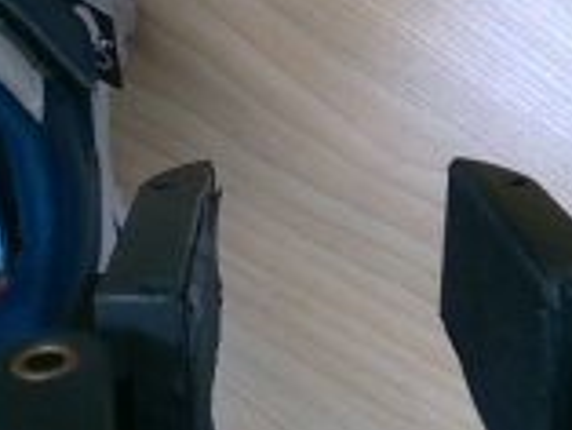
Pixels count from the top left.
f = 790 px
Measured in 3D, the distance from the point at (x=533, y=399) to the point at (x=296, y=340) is 0.159 m.
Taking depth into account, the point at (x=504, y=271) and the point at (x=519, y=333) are 0.007 m apart.
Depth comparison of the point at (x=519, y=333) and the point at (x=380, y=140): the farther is the point at (x=380, y=140).
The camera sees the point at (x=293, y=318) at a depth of 0.236 m.
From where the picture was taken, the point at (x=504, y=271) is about 0.085 m away.
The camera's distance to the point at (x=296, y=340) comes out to 0.235 m.
